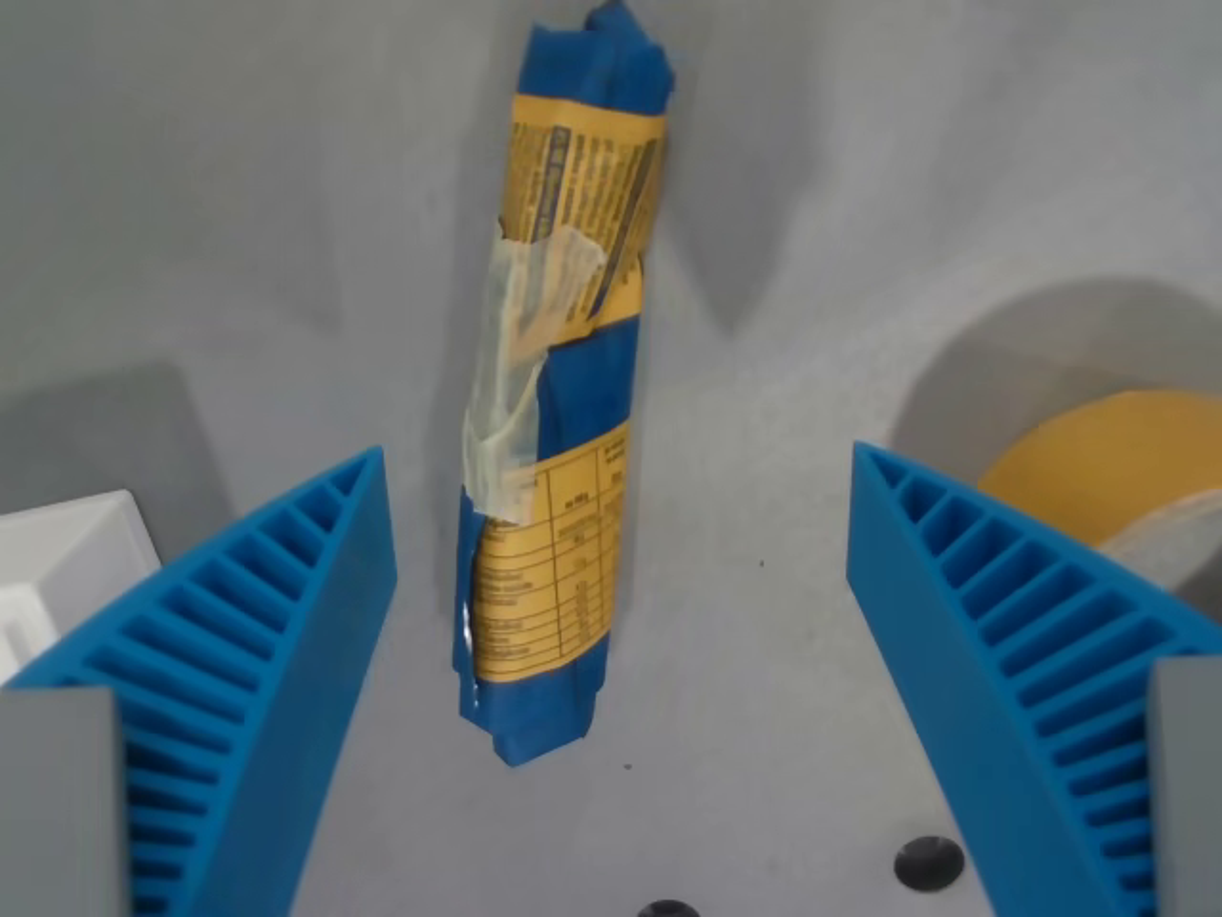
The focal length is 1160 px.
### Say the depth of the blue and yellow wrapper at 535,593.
The camera is separated from the blue and yellow wrapper at 535,593 by 9.2 inches.

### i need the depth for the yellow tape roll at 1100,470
The yellow tape roll at 1100,470 is at a depth of 9.0 inches.

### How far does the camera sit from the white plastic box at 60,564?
The z-distance from the camera to the white plastic box at 60,564 is 9.1 inches.

